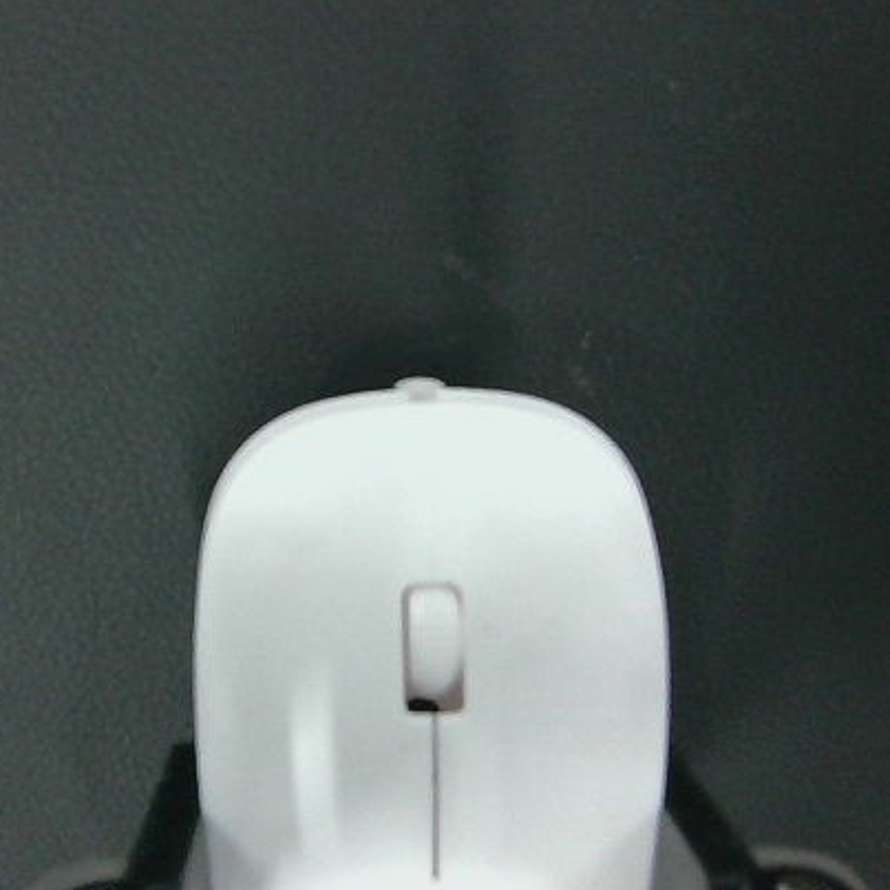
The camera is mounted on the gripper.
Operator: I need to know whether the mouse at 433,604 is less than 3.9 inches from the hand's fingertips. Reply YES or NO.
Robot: YES.
